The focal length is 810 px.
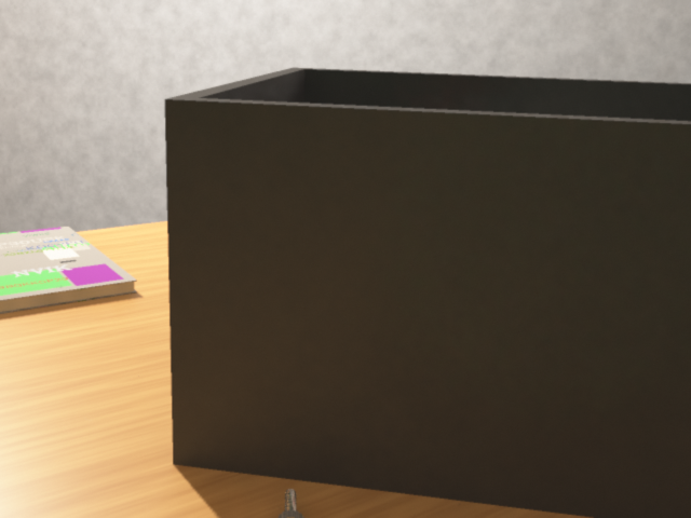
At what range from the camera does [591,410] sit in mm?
340

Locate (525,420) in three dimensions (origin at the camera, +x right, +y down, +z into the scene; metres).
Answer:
(0.076, 0.068, 0.345)

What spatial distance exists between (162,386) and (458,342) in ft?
0.637

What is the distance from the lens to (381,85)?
1.838 ft

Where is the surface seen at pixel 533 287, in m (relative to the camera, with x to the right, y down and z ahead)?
(0.076, 0.012, 0.329)

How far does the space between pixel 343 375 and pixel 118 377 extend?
0.175 meters

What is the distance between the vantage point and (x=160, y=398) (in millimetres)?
441

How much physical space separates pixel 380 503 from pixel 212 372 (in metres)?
0.094

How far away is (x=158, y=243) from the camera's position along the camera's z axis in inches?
29.21

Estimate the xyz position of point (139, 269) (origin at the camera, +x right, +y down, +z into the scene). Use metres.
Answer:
(-0.171, 0.009, 0.664)

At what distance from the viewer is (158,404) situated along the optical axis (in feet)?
1.427

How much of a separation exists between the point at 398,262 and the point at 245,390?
0.092 m

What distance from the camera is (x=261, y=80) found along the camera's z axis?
17.57 inches

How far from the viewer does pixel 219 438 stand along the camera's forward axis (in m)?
0.369

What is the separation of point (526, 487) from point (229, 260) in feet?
0.532

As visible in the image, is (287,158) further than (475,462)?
No

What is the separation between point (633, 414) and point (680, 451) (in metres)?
0.025

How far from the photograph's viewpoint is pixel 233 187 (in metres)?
0.335

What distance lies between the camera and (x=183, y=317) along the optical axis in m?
0.355
